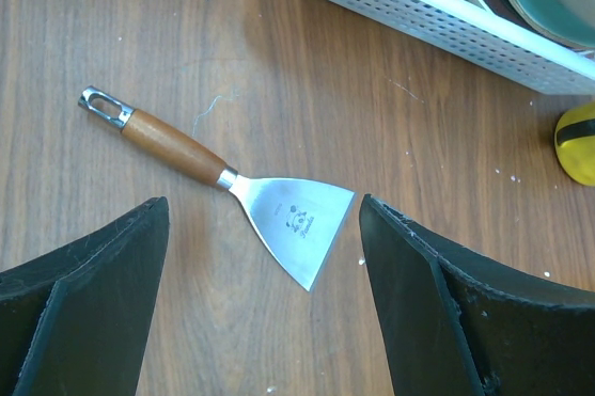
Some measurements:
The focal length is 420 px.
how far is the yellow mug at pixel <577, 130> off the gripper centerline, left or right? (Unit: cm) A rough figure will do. Right: 27cm.
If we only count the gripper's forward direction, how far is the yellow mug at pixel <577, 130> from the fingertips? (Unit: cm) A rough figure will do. 16cm.
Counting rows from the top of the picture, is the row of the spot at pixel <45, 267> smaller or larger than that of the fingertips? Larger.
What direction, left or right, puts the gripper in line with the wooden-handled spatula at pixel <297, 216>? Right.
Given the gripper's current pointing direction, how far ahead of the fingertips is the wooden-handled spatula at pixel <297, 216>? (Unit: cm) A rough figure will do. 10cm.
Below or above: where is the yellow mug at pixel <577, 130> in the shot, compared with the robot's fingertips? Above.
